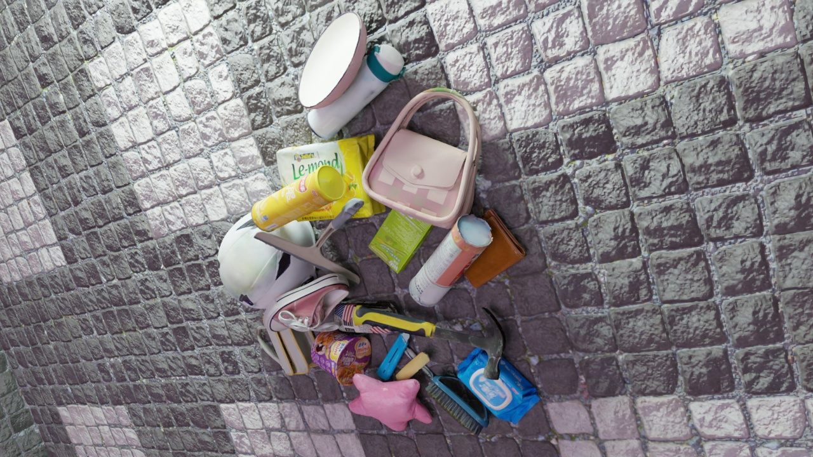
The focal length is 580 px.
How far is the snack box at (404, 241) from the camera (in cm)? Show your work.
Edges: (424, 222), (392, 270)
True size across the line of sight ≈ 11.5 cm
Size in pixels = √((424 − 392)² + (270 − 222)²) = 58 px
Distance from the camera = focal length × true size ÷ size in pixels = 580 × 11.5 ÷ 58 = 115.0 cm
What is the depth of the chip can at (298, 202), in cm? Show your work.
Edges: (254, 223), (341, 176)
True size across the line of sight ≈ 19.5 cm
Size in pixels = √((341 − 254)² + (223 − 176)²) = 99 px
Distance from the camera = focal length × true size ÷ size in pixels = 580 × 19.5 ÷ 99 = 114.2 cm
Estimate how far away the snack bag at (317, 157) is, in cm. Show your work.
Edges: (276, 162), (374, 149)
True size across the line of sight ≈ 20.0 cm
Size in pixels = √((374 − 276)² + (162 − 149)²) = 99 px
Distance from the camera = focal length × true size ÷ size in pixels = 580 × 20.0 ÷ 99 = 117.2 cm
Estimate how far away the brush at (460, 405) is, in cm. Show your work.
Edges: (432, 376), (484, 427)
True size across the line of sight ≈ 14.7 cm
Size in pixels = √((484 − 432)² + (427 − 376)²) = 73 px
Distance from the camera = focal length × true size ÷ size in pixels = 580 × 14.7 ÷ 73 = 116.8 cm
